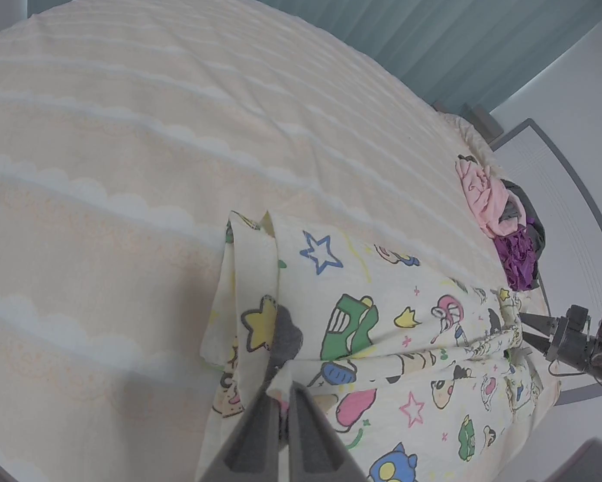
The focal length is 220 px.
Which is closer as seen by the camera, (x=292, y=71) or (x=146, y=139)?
(x=146, y=139)

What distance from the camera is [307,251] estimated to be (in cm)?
11.9

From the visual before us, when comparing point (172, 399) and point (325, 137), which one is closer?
point (172, 399)

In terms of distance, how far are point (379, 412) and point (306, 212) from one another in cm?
14.3

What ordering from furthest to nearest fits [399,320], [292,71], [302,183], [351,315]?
[292,71]
[302,183]
[399,320]
[351,315]

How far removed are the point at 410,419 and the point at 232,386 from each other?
0.115 metres

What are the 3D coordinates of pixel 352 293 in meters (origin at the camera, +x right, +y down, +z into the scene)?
(0.030, 0.029, 0.124)

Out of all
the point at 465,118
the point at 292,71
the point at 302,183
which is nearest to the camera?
the point at 302,183

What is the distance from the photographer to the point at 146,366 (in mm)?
78

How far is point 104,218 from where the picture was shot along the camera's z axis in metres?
0.098

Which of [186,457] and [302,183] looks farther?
[302,183]

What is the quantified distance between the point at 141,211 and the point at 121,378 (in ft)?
0.294

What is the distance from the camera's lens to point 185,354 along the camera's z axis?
8.9cm

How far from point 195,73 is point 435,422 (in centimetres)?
39.2

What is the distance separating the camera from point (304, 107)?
267 millimetres

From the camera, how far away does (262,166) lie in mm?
175

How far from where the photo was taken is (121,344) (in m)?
0.077

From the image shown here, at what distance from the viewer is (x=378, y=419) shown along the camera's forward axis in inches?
3.88

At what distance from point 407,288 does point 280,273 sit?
10.2cm

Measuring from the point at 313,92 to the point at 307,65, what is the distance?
13.3cm

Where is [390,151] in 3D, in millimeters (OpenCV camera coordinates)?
(139, -141, 333)

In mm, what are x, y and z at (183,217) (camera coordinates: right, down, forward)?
(-69, -15, 123)

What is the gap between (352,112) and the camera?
13.41 inches
